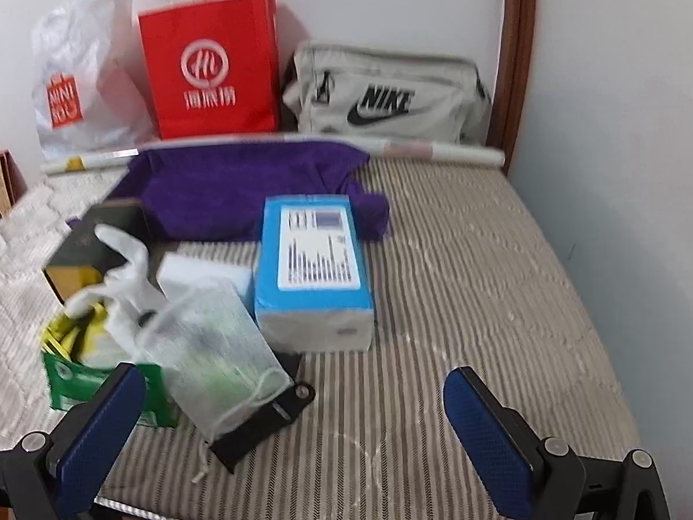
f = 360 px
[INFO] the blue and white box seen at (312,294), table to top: 62 millimeters
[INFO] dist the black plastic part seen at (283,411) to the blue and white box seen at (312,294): 93 millimeters
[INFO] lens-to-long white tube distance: 550 millimeters
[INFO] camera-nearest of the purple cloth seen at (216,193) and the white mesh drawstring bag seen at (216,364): The white mesh drawstring bag
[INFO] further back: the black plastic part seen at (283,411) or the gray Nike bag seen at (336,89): The gray Nike bag
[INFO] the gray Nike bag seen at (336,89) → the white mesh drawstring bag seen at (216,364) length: 491 millimeters
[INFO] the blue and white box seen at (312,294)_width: 88 millimeters
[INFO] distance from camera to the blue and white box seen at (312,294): 269 millimeters
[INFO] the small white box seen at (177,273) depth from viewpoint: 290 millimeters
